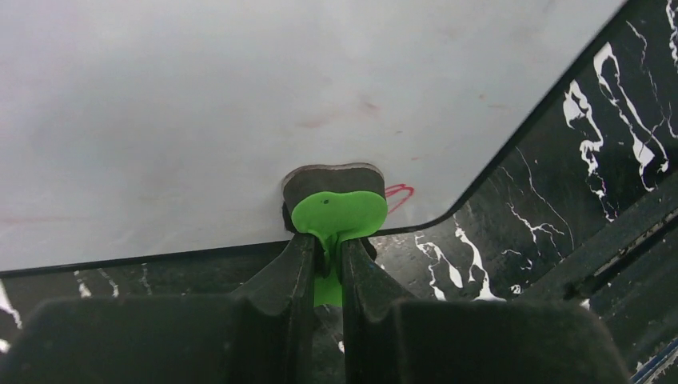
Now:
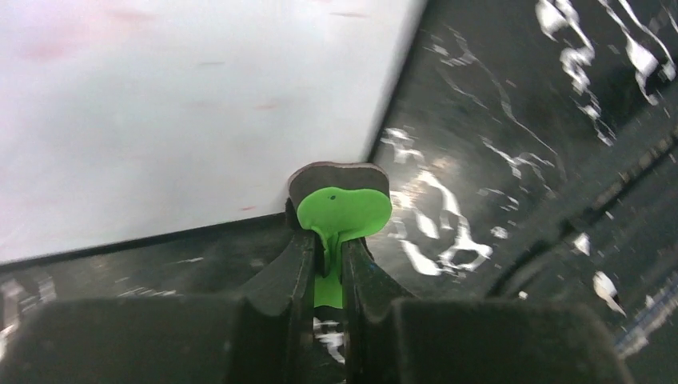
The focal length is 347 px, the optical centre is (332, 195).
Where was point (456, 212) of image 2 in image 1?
[481, 267]
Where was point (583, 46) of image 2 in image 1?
[595, 137]
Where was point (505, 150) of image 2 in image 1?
[527, 218]
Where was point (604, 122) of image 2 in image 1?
[609, 203]
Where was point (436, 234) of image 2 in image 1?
[462, 284]
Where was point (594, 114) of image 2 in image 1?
[600, 194]
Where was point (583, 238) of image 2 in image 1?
[585, 301]
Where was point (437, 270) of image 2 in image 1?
hidden
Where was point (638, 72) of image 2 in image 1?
[639, 164]
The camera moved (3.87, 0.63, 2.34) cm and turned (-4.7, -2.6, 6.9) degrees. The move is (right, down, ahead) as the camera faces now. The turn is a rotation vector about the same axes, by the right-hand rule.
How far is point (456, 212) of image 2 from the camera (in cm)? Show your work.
Same point in image 1: (481, 267)
Lens distortion: small
With the camera's turn undone = (481, 267) rotated by (4.7, 2.6, -6.9) degrees = (504, 220)
Shift in x = 504 - 456 = 48 px
Pixels from centre = 504 - 332 = 172 px
Depth = (focal length * move right - pixels from centre * move ahead) / shift = (347 * 3.87 - 172 * 2.34) / 48 = (1342.89 - 402.48) / 48 = 940.41 / 48 = 19.6 cm
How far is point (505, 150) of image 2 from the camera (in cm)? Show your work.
Same point in image 1: (527, 218)
Lens distortion: small
With the camera's turn undone = (527, 218) rotated by (4.7, 2.6, -6.9) degrees = (548, 165)
Shift in x = 548 - 505 = 43 px
Pixels from centre = 548 - 332 = 216 px
Depth = (focal length * move right - pixels from centre * move ahead) / shift = (347 * 3.87 - 216 * 2.34) / 43 = (1342.89 - 505.44) / 43 = 837.45 / 43 = 19.5 cm
